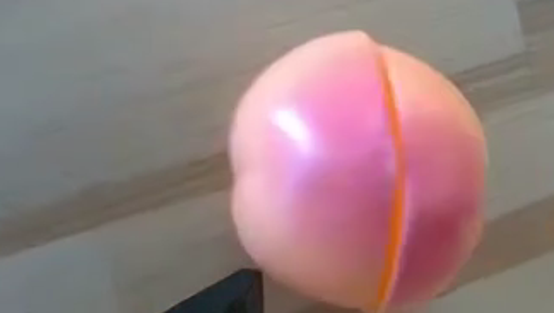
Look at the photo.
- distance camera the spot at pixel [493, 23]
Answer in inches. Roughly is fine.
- 6 in.
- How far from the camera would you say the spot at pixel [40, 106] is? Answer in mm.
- 123 mm.
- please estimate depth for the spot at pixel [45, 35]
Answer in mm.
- 124 mm.
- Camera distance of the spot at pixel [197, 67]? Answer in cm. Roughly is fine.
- 13 cm.
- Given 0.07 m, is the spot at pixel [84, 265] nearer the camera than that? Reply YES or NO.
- NO.
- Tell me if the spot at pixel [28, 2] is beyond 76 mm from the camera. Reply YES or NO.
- YES.
